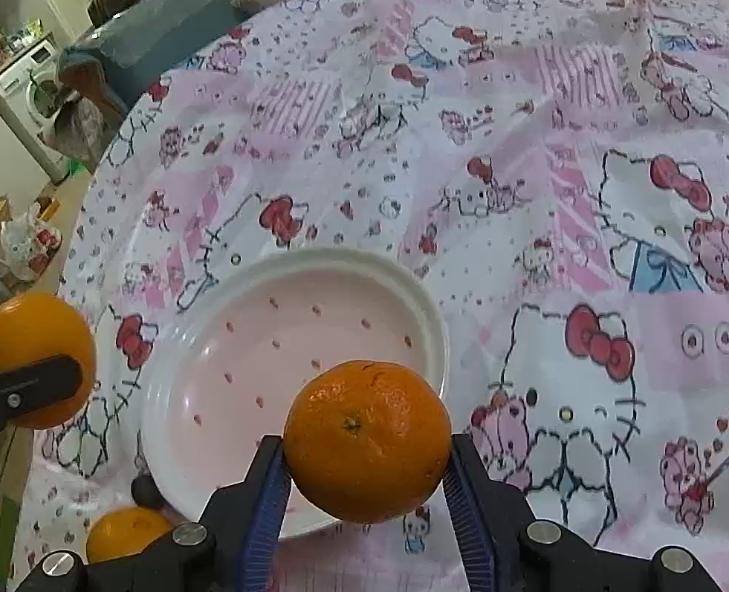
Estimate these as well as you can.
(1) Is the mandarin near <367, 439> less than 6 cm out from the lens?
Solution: Nope
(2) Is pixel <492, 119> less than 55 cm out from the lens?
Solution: Yep
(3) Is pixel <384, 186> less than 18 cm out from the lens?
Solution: Nope
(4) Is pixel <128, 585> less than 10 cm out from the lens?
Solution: Yep
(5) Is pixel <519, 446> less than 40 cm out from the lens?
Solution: Yep
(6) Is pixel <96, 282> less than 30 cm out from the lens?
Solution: Nope
